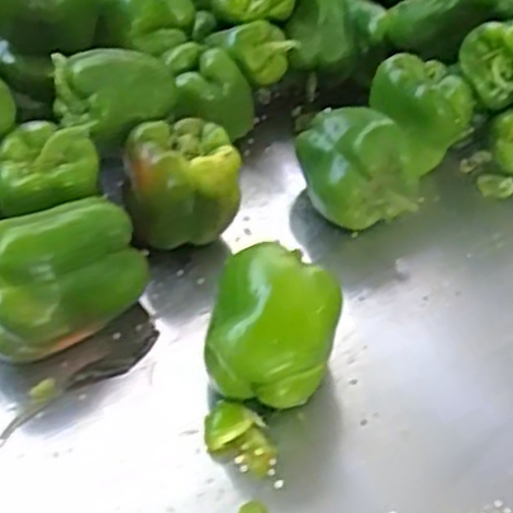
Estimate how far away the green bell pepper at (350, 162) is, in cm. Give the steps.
Edges: (328, 109), (367, 229)
Actual size ≈ 11.4 cm
Size in the image = sqrt((367 - 328)^2 + (229 - 109)^2) = 126 px
Focal length ≈ 820 px
Depth = focal length * actual size / size in the image = 820 * 11.4 / 126 = 74.2 cm
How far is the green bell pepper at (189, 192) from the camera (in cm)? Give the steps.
Edges: (182, 119), (182, 247)
Actual size ≈ 10.6 cm
Size in the image = 247 - 119 = 128 px
Depth = focal length * actual size / size in the image = 820 * 10.6 / 128 = 67.9 cm
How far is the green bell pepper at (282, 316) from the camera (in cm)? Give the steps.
Edges: (280, 243), (239, 403)
Actual size ≈ 11.6 cm
Size in the image = sqrt((280 - 239)^2 + (403 - 243)^2) = 165 px
Depth = focal length * actual size / size in the image = 820 * 11.6 / 165 = 57.6 cm
